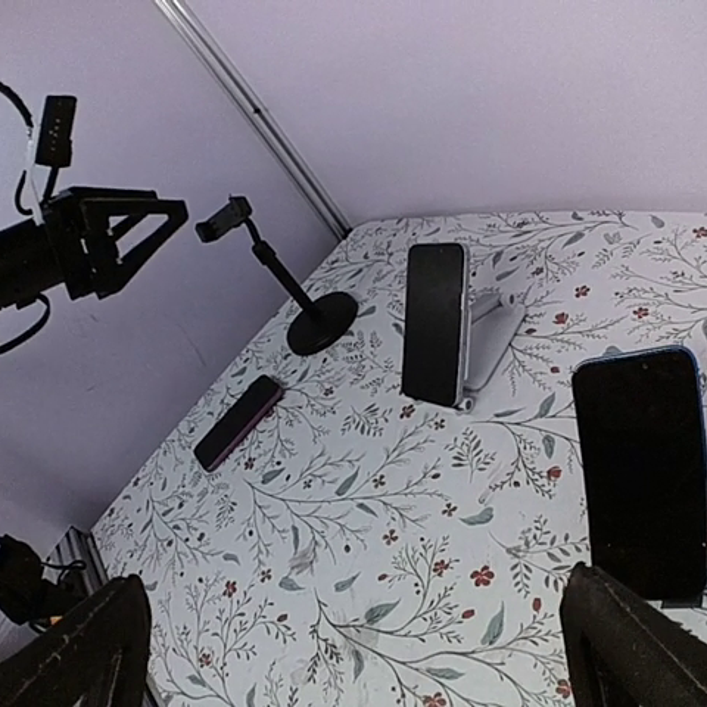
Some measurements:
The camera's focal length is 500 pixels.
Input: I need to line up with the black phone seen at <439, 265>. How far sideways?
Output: 8.1 centimeters right.
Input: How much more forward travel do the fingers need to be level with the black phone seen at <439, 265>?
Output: 36.5 centimeters.
